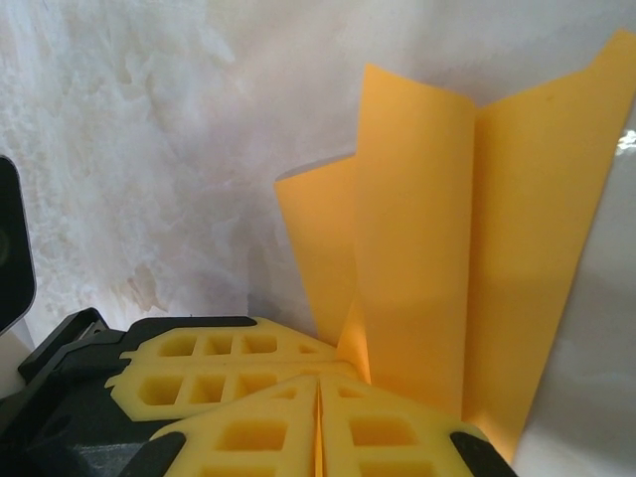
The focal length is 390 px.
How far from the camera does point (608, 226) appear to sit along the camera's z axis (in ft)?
0.22

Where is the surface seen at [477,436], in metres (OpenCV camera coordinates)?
(0.025, 0.031, 0.062)

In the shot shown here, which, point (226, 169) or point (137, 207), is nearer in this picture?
point (226, 169)

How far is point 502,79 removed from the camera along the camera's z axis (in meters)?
0.07

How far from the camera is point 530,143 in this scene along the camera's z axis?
0.225 feet

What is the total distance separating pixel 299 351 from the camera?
0.11 metres

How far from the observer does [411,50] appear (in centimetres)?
8.0

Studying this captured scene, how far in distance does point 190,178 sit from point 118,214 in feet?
0.28

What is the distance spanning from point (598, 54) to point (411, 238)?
44 millimetres

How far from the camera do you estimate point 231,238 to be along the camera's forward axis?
0.14m

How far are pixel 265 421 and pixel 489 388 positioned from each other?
0.05m

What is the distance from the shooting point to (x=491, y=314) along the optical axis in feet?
0.27

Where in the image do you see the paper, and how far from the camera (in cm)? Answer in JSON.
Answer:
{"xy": [517, 229], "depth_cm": 7.3}

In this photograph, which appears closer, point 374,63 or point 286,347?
point 374,63

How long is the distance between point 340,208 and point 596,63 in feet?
0.20

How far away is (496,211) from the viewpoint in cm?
7.5

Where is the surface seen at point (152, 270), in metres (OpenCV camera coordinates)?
(-0.085, 0.014, 0.200)

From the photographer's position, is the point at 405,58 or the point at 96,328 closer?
the point at 405,58
